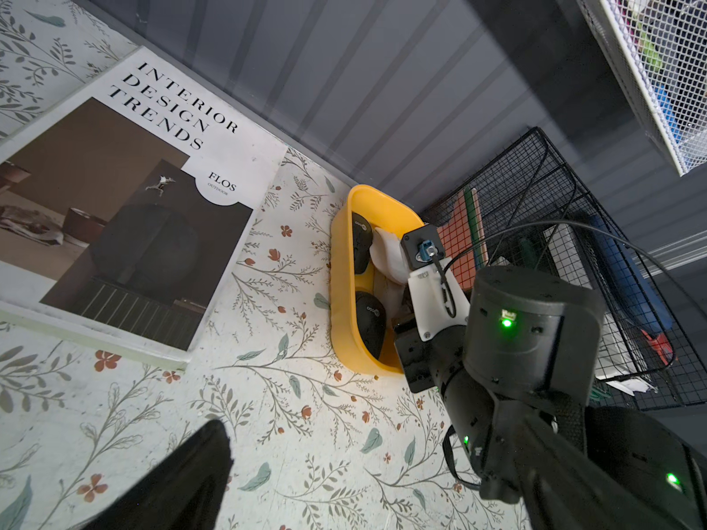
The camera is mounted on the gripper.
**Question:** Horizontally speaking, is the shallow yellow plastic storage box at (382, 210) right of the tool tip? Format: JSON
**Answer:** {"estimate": true}

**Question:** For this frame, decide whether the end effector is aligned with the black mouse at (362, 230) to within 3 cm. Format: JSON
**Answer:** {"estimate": false}

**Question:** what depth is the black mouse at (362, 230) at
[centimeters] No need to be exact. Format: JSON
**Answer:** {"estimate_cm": 42}

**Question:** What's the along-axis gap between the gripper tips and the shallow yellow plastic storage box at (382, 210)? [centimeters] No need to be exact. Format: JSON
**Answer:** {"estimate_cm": 39}

